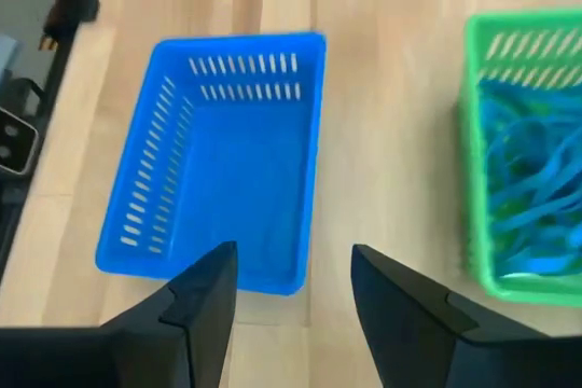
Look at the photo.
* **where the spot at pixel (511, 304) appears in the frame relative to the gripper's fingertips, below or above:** Below
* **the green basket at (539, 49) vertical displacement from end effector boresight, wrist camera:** 63 mm up
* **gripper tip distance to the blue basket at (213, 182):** 149 mm
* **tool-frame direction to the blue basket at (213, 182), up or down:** Down
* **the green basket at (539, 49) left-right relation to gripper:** Right
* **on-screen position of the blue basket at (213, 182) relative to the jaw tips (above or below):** Above
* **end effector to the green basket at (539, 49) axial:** 117 mm
